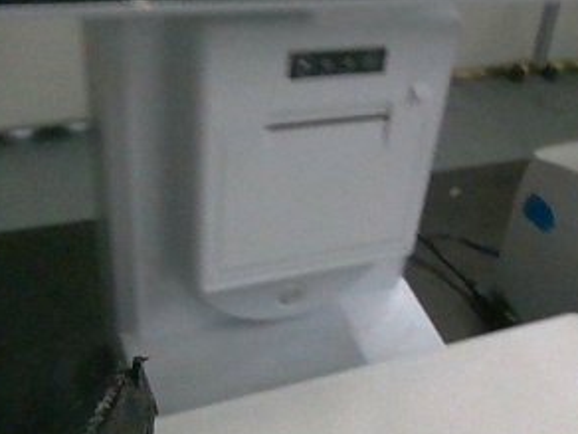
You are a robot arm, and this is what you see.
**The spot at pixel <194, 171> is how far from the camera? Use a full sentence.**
The spot at pixel <194, 171> appears at a camera distance of 14.9in.

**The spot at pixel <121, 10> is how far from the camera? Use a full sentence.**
The spot at pixel <121, 10> appears at a camera distance of 11.5in.

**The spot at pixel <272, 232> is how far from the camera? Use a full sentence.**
The spot at pixel <272, 232> appears at a camera distance of 16.3in.

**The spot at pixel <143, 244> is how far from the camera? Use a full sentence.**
The spot at pixel <143, 244> appears at a camera distance of 15.7in.

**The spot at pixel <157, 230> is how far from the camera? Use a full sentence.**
The spot at pixel <157, 230> appears at a camera distance of 15.5in.

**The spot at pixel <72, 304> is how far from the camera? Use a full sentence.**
The spot at pixel <72, 304> appears at a camera distance of 21.4in.

